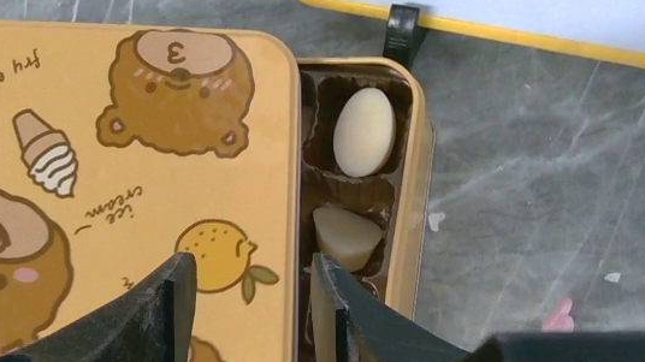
Operator: What is the current distance between the fingertips and the chocolate, in centimeters? Tell me briefly.
Robot: Looks like 10.0cm.
Operator: Estimate how much forward motion is left before the fingertips come level with the bear-printed lid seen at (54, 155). (in centimeters) Tell me briefly.
Robot: 6.5cm more.
Operator: Determine whether the bear-printed lid is positioned to the right of the gripper in the frame.
Robot: no
